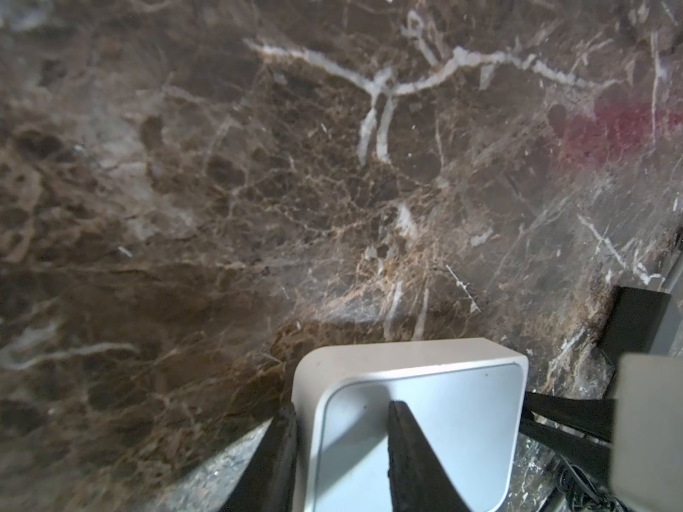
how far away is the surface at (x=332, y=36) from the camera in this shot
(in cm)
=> 9.6 centimetres
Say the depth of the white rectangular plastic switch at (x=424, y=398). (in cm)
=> 10.1 centimetres
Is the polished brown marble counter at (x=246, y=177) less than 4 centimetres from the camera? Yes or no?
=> No
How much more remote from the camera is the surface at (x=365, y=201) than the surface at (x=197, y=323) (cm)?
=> 2.1 centimetres
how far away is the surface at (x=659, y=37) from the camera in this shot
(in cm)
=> 19.6 centimetres
